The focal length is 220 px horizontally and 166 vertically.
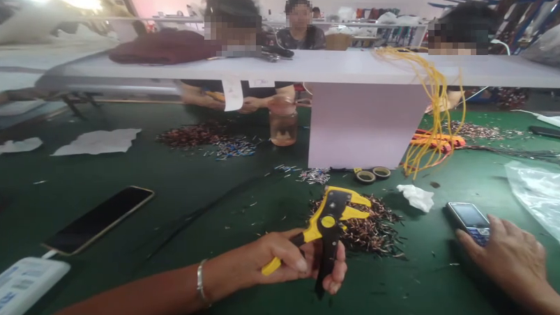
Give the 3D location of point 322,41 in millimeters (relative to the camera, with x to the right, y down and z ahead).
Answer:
(293, -1071, 1402)

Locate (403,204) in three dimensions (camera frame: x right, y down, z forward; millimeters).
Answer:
(269, 135, 472)

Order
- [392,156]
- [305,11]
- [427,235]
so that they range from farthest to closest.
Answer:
[305,11]
[392,156]
[427,235]

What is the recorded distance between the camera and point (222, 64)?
0.316 m

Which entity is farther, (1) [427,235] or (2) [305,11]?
(2) [305,11]

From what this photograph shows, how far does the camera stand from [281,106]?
0.575 meters

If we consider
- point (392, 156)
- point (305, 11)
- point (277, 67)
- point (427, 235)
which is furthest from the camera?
point (305, 11)

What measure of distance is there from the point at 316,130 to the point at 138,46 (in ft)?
1.148

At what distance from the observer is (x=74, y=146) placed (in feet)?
2.462

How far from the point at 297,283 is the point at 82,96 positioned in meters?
1.156

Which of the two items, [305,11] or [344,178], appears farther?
[305,11]

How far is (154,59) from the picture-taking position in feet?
1.001

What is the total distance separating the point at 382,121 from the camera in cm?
47.2

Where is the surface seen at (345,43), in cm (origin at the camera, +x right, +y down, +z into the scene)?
(62.4, -144.6, 190.6)

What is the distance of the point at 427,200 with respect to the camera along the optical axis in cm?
46.3

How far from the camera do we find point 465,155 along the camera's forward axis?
0.604m

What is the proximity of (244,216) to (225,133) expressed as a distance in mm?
407

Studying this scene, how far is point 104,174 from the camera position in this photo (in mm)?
619

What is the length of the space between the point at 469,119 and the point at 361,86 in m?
0.716

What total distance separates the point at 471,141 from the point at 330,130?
1.781ft

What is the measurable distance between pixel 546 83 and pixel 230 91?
1.409 ft

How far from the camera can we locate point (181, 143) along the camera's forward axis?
2.374 feet
